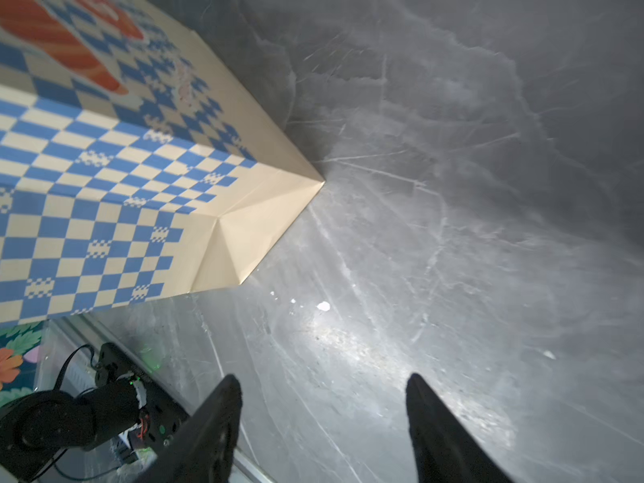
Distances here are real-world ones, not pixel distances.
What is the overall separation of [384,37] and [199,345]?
38.1cm

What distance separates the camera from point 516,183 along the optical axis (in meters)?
0.199

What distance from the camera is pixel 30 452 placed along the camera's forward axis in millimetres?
274

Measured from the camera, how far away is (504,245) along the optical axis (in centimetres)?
20.4

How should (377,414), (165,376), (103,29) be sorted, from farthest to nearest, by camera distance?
(165,376), (377,414), (103,29)

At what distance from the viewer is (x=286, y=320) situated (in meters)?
0.290

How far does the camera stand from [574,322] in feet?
0.617

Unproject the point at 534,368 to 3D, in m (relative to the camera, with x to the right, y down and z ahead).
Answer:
(0.152, 0.086, 0.198)

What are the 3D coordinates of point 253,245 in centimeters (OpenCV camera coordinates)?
(-7.1, 0.3, 28.2)

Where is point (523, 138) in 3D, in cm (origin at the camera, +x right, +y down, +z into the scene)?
(14.6, -7.0, 19.7)

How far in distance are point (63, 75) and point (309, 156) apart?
0.642 feet

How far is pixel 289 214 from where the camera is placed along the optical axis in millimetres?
273

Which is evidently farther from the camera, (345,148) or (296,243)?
(296,243)

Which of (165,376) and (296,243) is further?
(165,376)

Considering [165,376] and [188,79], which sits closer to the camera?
[188,79]

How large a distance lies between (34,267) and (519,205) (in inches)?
12.01

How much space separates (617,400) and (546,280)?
80 millimetres

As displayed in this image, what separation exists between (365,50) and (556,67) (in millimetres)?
147

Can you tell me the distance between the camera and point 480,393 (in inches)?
8.40

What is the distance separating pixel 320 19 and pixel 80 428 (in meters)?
0.489

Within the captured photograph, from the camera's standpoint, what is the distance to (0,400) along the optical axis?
51.7 cm

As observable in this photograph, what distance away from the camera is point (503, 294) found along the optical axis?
0.674 ft

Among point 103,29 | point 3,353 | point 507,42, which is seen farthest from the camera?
point 3,353
